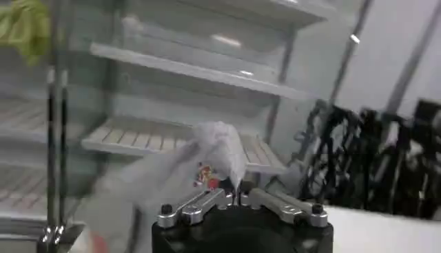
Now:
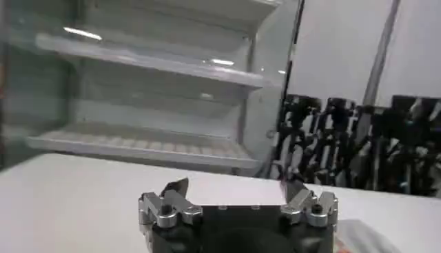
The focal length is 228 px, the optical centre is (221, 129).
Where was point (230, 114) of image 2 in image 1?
[260, 114]
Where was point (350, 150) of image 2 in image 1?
[372, 156]
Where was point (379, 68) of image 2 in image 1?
[411, 71]
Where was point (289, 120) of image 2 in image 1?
[318, 126]
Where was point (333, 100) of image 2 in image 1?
[367, 113]
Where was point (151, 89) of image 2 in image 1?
[186, 86]
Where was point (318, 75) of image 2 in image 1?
[348, 76]
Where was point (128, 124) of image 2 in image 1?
[162, 119]
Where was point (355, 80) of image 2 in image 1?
[384, 83]
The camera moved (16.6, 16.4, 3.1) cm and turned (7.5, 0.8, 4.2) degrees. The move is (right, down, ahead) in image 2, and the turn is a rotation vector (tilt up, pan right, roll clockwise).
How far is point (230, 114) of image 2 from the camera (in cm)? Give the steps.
Same point in image 1: (260, 114)
Lens distortion: small
Corrected for the turn = (260, 114) rotated by (-7.5, -0.8, -4.2) degrees = (257, 141)
Parallax in x = 257 - 230 = 27 px
Pixels from centre = 257 - 221 = 36 px
Depth = (focal length × move right - pixels from centre × move ahead) / parallax = (228 × 16.6 - 36 × 3.1) / 27 = (3784.8 - 111.6) / 27 = 3673.2 / 27 = 136.0 cm
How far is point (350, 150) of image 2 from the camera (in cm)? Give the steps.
Same point in image 1: (372, 156)
Lens distortion: small
Corrected for the turn = (372, 156) rotated by (-7.5, -0.8, -4.2) degrees = (373, 175)
Parallax in y = 175 - 150 = 25 px
Pixels from centre = 175 - 129 = 46 px
Depth = (focal length × move down - pixels from centre × move ahead) / parallax = (228 × 16.4 - 46 × 3.1) / 25 = (3739.2 - 142.6) / 25 = 3596.6 / 25 = 143.9 cm
